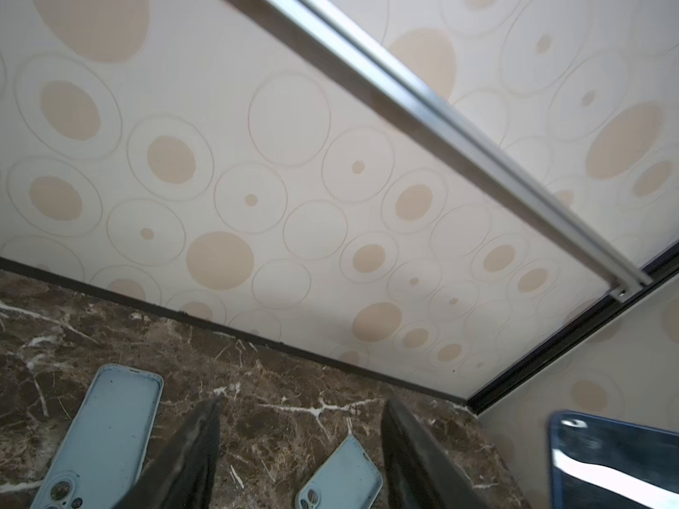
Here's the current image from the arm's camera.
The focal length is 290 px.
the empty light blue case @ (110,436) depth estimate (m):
0.296
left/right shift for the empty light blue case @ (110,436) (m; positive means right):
-0.193
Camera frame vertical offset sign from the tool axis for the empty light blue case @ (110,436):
down
